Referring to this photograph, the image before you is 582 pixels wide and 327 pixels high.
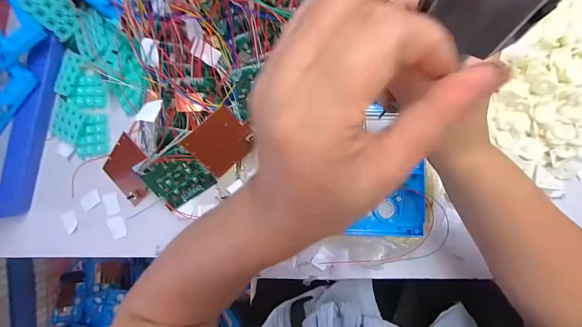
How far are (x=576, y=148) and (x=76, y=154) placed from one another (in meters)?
0.658

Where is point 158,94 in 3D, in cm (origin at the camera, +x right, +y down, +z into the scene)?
(-15.9, -8.2, 34.5)

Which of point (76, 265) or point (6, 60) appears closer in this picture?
point (6, 60)

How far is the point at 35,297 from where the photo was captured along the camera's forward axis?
951 mm

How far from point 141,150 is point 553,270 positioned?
0.444 meters

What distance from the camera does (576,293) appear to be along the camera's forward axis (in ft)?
0.753

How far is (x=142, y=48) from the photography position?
1.048ft

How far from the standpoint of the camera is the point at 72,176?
1.352ft

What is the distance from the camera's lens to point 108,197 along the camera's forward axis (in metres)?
0.403

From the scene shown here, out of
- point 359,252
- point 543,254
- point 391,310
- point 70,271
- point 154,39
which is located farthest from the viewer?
point 70,271

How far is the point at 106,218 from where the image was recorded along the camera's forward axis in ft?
1.313

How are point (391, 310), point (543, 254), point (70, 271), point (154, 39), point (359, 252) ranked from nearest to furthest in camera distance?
1. point (543, 254)
2. point (154, 39)
3. point (359, 252)
4. point (391, 310)
5. point (70, 271)

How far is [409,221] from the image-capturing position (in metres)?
0.340

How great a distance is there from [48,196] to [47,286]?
812 millimetres

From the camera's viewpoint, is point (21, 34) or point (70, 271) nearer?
point (21, 34)

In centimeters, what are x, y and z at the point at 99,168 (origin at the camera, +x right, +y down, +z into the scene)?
(-26.7, 0.7, 40.3)

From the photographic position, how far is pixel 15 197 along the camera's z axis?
0.401 m

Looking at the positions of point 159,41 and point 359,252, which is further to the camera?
point 359,252

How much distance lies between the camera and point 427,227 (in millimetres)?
336

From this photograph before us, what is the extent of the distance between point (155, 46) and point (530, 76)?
17.34 inches

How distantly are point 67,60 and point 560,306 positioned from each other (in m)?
0.619

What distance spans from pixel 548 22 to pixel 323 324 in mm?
420

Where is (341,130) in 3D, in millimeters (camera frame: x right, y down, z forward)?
(17, -11, 94)
